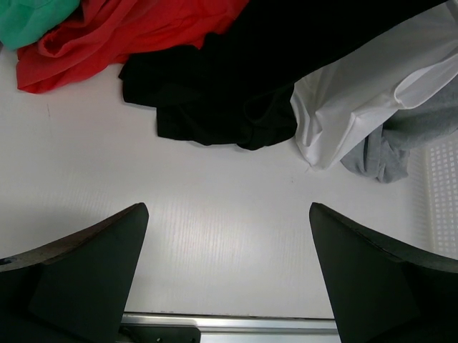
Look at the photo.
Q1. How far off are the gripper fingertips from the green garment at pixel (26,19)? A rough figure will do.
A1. 0.25 metres.

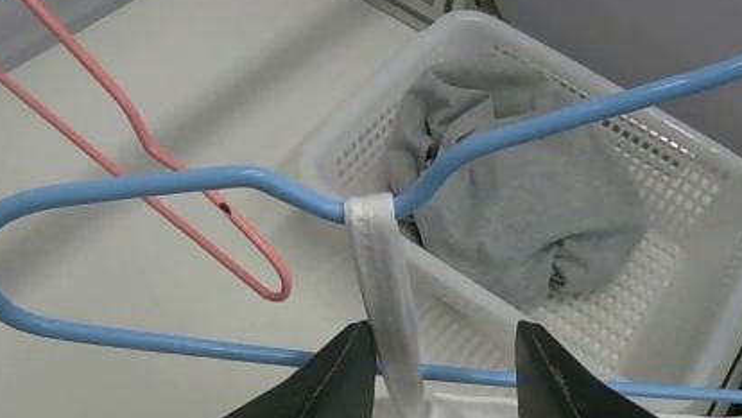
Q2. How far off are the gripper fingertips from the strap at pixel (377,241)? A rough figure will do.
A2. 0.03 metres.

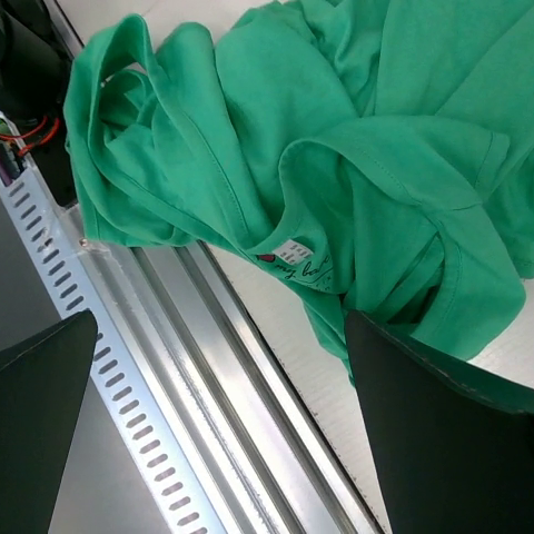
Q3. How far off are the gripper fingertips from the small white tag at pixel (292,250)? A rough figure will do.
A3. 0.10 metres.

